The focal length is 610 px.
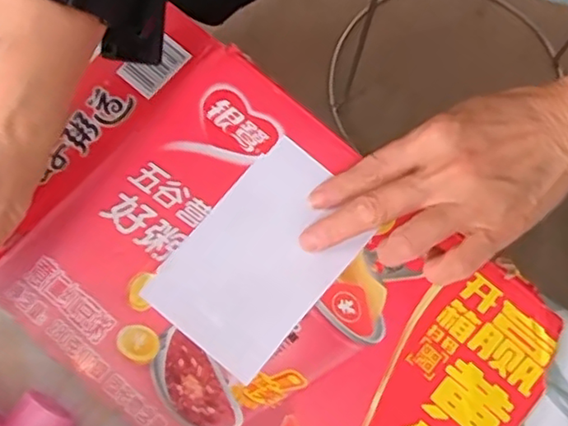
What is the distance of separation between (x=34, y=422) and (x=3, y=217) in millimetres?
102

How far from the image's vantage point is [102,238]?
348 mm

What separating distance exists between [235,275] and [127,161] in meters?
0.09

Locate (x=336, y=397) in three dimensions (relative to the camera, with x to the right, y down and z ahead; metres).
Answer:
(0.028, 0.100, 0.326)

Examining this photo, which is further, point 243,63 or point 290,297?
point 243,63

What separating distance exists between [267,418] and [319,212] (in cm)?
11.9

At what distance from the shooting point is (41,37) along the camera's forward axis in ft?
0.90

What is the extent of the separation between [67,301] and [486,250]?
224 mm

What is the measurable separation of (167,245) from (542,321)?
0.710 ft

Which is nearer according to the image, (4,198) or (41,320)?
(4,198)

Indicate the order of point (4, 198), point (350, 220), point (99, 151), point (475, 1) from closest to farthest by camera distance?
point (4, 198)
point (350, 220)
point (99, 151)
point (475, 1)

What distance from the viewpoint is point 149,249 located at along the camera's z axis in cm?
34.7

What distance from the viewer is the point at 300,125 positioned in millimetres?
372

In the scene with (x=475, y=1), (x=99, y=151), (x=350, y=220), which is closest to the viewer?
(x=350, y=220)

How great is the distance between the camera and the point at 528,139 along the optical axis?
0.30m

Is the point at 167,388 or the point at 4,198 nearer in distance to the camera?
the point at 4,198

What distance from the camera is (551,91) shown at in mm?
313

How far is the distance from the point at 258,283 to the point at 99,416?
11.1 cm

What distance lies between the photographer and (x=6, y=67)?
275mm

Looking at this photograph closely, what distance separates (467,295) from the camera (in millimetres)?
342

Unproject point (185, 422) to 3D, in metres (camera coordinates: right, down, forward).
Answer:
(-0.052, 0.111, 0.319)

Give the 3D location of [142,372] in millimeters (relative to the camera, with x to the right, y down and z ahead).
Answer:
(-76, 87, 326)

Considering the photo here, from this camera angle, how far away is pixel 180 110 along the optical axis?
37.0 cm
